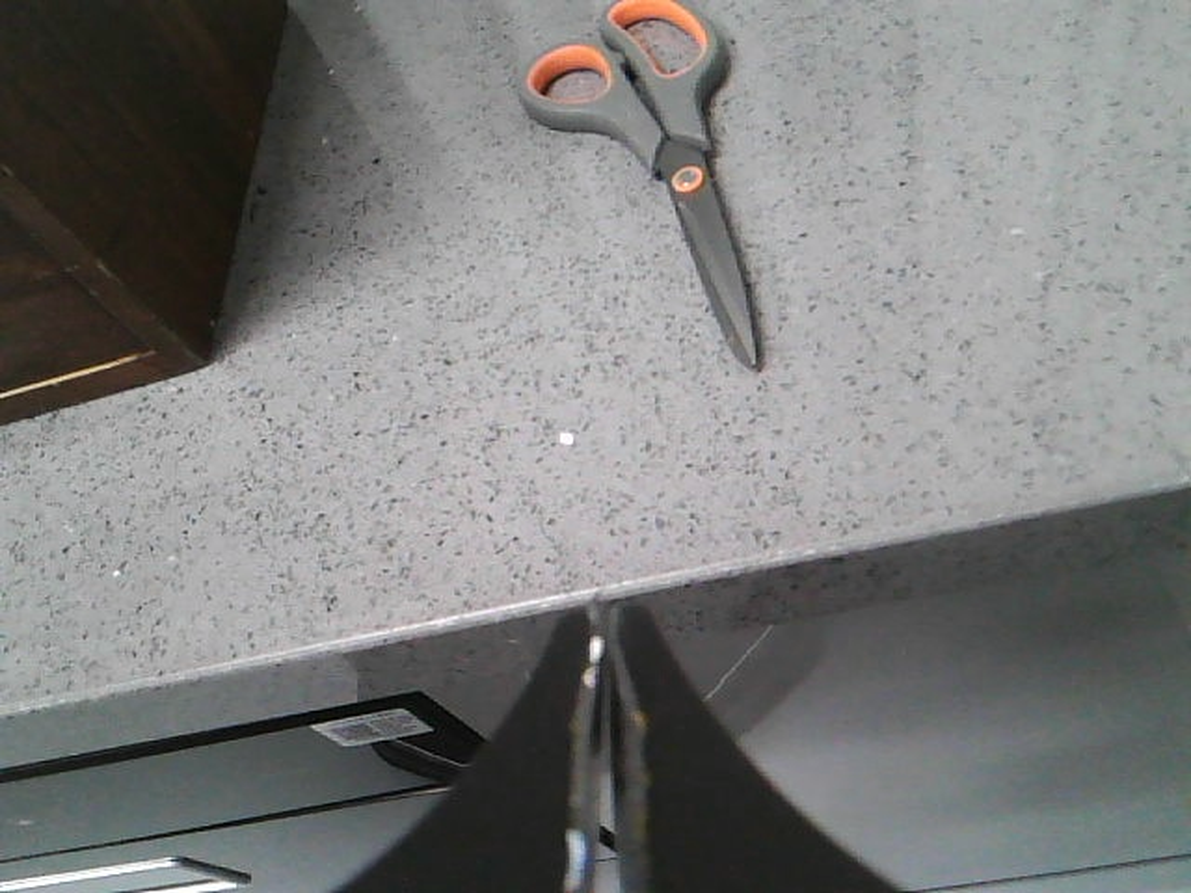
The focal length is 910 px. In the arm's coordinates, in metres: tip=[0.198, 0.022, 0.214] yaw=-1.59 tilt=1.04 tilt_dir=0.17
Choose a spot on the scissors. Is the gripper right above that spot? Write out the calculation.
Scissors: at (646, 106)
Where the gripper would land: (764, 851)
Offset right in the picture ≈ -0.007 m
Offset up in the picture ≈ 0.257 m
Picture right, in the arm's axes = (cos(yaw), sin(yaw)) = (cos(-1.59), sin(-1.59)) = (-0.019, -1.000)
Picture up, in the arm's axes = (-sin(yaw), cos(yaw)) = (1.000, -0.019)
Move = offset right * picture right + offset up * picture up = -0.007 * (-0.019, -1.000) + 0.257 * (1.000, -0.019) = (0.257, 0.002) m
Target = tip + move = (0.198, 0.022) + (0.257, 0.002) = (0.455, 0.024) m
Length of the move = sqrt(0.257^2 + 0.002^2) = 0.257 m
Lined up (within 0.02 m)? 0.257 >= 0.02, so no
